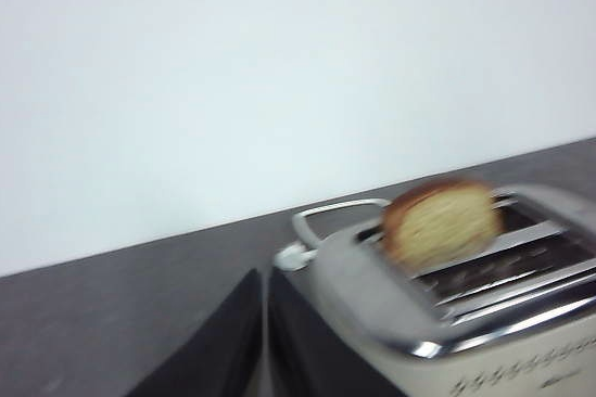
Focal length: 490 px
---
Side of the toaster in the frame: right.
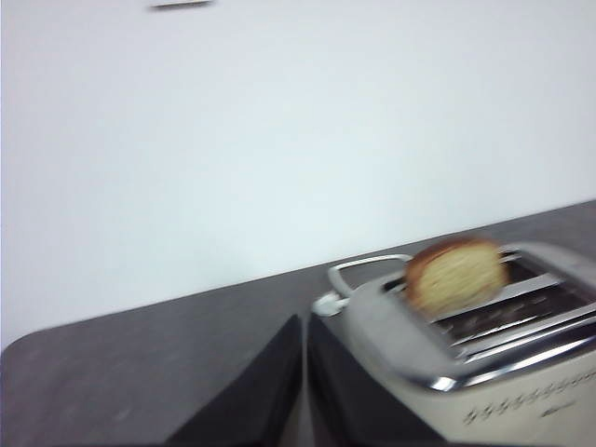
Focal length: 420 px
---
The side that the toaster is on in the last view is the right.
